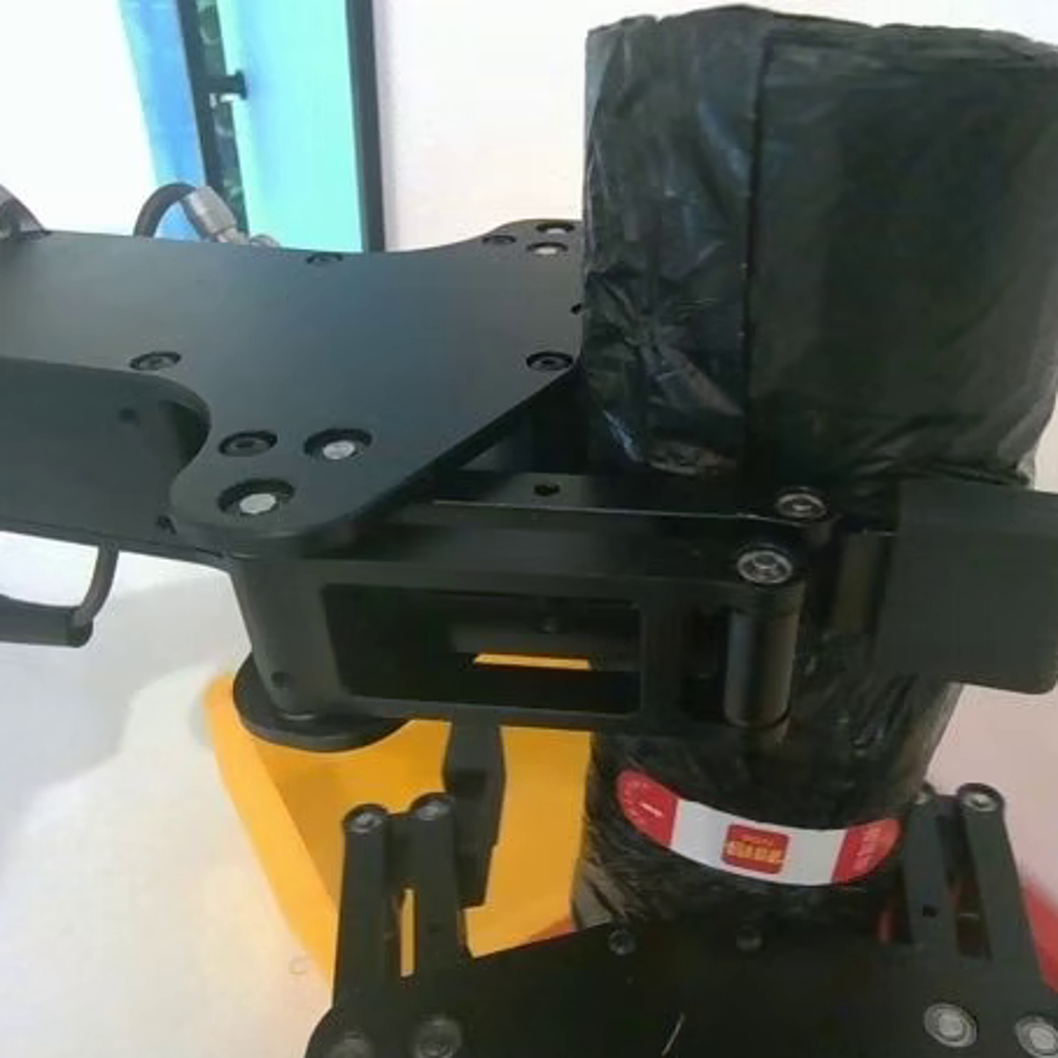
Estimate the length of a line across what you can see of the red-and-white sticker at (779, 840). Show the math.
Physical size ≈ 3.6 cm
Endpoints: (623, 811), (881, 860)
Size in pixels = √((881 - 623)² + (860 - 811)²) = 263 px
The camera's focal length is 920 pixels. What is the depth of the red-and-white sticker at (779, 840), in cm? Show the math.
Distance from the camera = focal length · physical size / size in pixels = 920 · 3.6 / 263 = 12.6 cm
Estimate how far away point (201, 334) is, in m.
0.10
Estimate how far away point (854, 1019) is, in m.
0.10
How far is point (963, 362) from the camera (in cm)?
8.6
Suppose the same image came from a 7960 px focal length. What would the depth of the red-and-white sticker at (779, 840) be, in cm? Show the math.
Distance from the camera = focal length · physical size / size in pixels = 7960 · 3.6 / 263 = 109.0 cm
